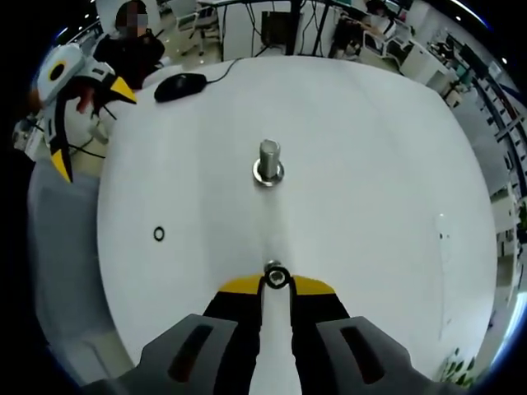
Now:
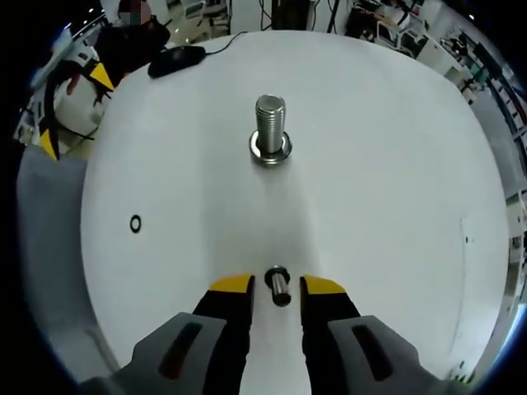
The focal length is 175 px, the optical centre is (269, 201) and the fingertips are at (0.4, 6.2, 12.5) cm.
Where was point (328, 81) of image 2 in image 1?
[313, 105]
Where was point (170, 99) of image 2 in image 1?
[178, 126]
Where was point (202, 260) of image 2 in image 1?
[212, 266]
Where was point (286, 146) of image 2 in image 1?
[280, 172]
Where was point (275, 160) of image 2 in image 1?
[272, 183]
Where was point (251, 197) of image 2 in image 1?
[254, 213]
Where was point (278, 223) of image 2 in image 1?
[275, 233]
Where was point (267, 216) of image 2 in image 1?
[266, 228]
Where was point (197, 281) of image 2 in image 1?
[205, 283]
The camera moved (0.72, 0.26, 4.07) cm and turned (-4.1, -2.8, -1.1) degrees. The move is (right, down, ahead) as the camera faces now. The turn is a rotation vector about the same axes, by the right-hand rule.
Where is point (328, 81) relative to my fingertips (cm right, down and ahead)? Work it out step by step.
In image 1: (313, 105)
Lens distortion: too large to triangulate
Depth ≈ 18.9 cm
Right of the camera ≈ 8.0 cm
Down from the camera ≈ -16.5 cm
Offset = (right, down, depth) − fingertips = (8.0, -16.5, 18.9) − (0.4, 6.2, 12.5) = (7.6, -22.7, 6.4) cm
Would closing now pinch that exact spot? no
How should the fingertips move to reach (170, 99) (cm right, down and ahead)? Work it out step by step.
In image 1: (178, 126)
Lens distortion: too large to triangulate
Depth ≈ 18.1 cm
Right of the camera ≈ -13.6 cm
Down from the camera ≈ -13.8 cm
Offset = (right, down, depth) − fingertips = (-13.6, -13.8, 18.1) − (0.4, 6.2, 12.5) = (-14.0, -20.0, 5.6) cm
Would closing now pinch that exact spot? no
